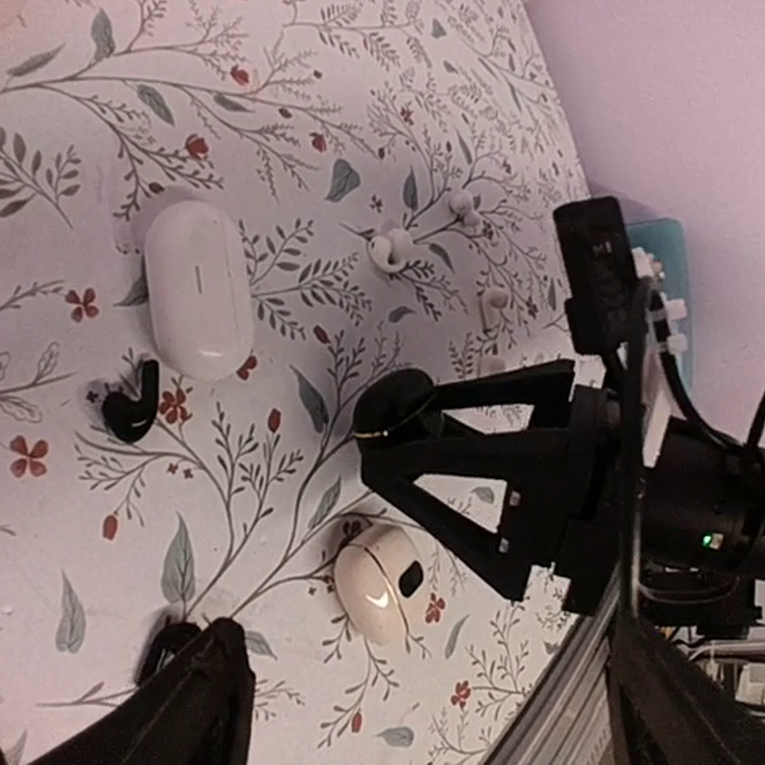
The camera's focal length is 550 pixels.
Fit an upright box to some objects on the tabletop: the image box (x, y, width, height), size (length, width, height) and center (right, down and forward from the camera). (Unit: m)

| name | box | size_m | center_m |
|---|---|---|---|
| white computer mouse | [144, 199, 109, 182] | [0.063, 0.033, 0.024] | [-0.070, -0.032, 0.192] |

